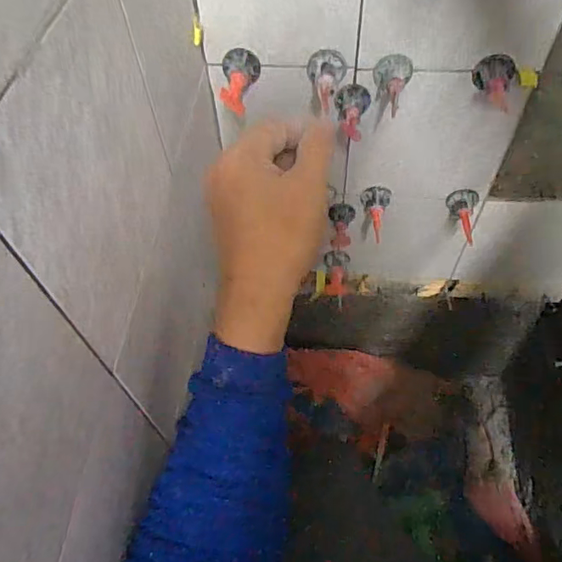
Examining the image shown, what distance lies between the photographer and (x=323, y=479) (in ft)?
2.893

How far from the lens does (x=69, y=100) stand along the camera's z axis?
211 millimetres

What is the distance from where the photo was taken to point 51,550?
217mm

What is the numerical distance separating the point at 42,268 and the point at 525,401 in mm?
898

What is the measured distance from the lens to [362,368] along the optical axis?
0.939 meters

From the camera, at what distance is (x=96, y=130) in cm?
23.7

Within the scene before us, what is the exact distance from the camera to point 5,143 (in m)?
0.172

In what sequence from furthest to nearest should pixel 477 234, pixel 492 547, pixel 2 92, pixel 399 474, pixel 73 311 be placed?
pixel 399 474
pixel 492 547
pixel 477 234
pixel 73 311
pixel 2 92

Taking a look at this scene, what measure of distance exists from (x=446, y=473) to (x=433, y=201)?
57.6 cm

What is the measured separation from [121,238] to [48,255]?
0.235 ft

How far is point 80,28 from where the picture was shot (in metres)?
0.217

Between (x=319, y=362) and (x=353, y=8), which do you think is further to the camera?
(x=319, y=362)

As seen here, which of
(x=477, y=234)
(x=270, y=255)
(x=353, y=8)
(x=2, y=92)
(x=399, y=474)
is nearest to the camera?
(x=2, y=92)

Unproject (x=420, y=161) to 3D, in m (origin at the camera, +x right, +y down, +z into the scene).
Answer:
(0.143, -0.122, 0.508)

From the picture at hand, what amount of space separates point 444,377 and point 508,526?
262 mm

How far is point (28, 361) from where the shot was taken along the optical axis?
194 mm

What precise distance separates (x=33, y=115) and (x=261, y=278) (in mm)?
146

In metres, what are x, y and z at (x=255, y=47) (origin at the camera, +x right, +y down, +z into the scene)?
(-0.021, -0.195, 0.416)

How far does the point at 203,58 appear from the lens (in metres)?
0.420

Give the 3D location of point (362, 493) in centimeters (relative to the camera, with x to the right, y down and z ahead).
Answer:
(14.5, 37.9, 88.6)

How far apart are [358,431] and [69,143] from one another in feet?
2.678

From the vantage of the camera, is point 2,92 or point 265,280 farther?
point 265,280

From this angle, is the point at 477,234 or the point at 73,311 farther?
the point at 477,234
